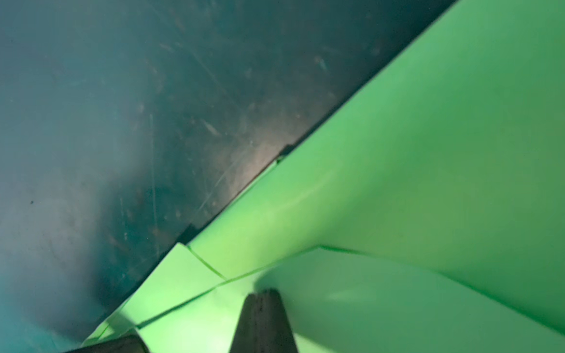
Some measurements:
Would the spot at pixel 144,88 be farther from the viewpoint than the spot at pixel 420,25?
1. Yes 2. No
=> 1
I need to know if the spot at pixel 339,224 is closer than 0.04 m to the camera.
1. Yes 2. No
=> 2
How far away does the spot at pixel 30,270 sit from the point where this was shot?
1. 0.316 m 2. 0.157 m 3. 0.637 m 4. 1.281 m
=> 2
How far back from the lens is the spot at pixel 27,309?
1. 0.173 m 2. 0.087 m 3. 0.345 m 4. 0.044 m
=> 1
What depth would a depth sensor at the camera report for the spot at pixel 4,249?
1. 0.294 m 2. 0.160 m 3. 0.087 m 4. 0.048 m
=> 2
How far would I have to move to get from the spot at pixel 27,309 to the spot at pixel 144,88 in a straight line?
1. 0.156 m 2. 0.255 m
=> 1
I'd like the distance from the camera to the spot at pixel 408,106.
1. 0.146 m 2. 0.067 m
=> 2
